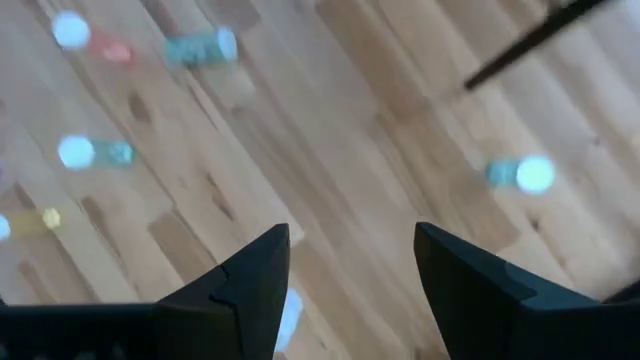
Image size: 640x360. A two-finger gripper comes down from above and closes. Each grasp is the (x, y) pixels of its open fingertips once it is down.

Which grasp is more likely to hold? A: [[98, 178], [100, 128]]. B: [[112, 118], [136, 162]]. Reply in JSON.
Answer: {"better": "A", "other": "slips"}

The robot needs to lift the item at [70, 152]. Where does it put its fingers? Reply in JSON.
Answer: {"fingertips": [[99, 124], [100, 183]]}

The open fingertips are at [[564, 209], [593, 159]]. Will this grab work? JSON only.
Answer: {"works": false, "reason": "misses"}

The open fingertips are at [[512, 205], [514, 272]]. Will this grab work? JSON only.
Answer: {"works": false, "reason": "misses"}

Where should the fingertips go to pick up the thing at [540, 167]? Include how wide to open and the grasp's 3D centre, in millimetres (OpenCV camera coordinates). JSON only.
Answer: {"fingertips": [[490, 210], [544, 141]], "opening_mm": 70, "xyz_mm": [154, -4, 261]}

